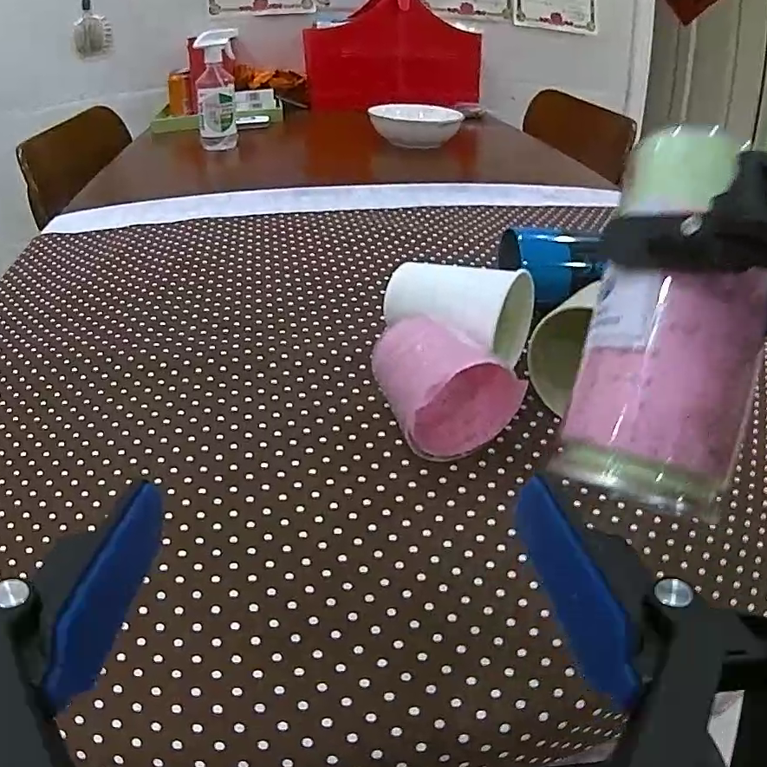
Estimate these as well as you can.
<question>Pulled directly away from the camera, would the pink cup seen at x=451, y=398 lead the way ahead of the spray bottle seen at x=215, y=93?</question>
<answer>No.</answer>
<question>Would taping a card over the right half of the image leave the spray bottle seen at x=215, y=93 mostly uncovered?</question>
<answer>Yes.</answer>
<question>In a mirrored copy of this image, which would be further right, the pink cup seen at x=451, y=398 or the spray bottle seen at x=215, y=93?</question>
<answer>The spray bottle.</answer>
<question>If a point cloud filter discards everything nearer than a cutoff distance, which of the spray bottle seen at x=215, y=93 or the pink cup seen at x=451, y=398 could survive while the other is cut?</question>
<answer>The spray bottle.</answer>
